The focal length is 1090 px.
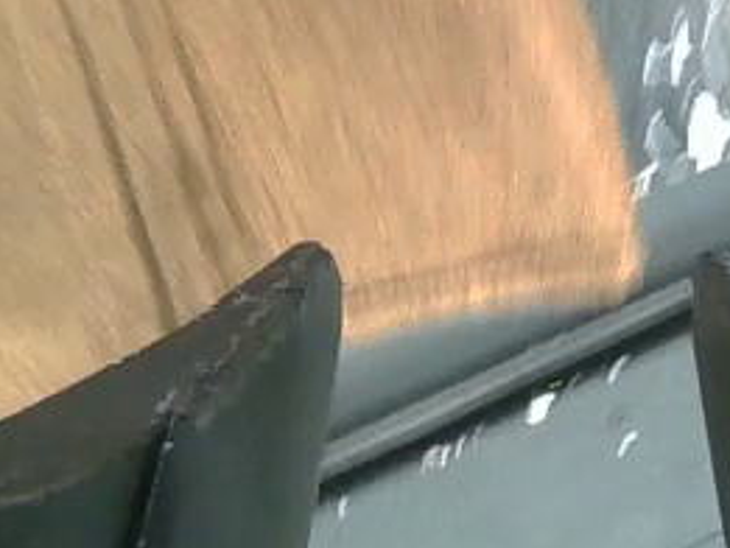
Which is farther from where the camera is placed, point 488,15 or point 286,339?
point 488,15

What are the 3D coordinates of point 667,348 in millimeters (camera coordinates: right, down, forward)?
(77, 19, 273)

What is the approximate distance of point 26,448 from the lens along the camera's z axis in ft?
0.277

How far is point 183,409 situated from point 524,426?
0.190 meters

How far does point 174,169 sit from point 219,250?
0.80 inches

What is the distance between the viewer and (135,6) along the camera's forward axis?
0.203 m

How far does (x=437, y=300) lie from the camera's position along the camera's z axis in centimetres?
24.4

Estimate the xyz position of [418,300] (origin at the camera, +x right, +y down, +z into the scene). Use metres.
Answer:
(0.012, 0.006, 0.244)

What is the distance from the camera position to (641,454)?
283 millimetres

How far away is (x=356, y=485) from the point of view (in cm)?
27.3

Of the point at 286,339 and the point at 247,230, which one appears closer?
the point at 286,339

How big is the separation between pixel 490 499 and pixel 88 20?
0.498 feet

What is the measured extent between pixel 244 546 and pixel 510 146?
141mm

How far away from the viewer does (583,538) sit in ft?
0.947

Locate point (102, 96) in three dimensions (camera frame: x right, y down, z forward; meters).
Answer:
(-0.047, -0.033, 0.206)

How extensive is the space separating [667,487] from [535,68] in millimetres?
127

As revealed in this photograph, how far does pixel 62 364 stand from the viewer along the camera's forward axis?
227 mm

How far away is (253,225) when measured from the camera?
0.224m

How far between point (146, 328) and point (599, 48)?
0.113m

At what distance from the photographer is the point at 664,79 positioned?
0.245m
